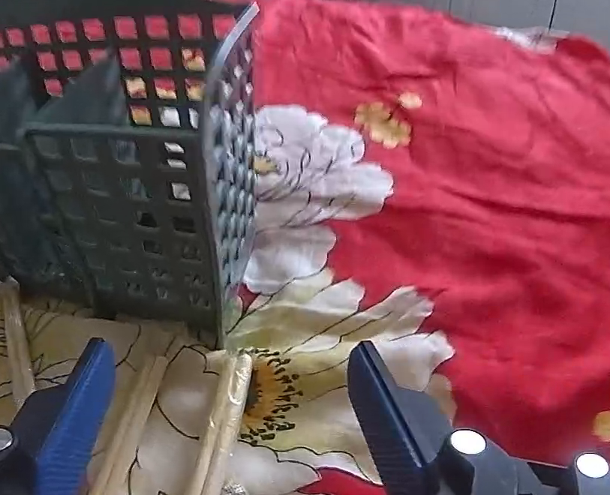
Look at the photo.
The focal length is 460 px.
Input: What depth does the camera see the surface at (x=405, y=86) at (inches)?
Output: 13
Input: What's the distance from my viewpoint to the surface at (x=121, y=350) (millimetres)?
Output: 178
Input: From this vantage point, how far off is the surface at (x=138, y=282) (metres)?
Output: 0.17
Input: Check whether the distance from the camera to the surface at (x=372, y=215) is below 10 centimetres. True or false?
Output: False
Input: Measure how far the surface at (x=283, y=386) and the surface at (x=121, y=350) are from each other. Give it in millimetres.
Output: 69
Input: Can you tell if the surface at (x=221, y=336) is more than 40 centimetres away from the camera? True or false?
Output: False
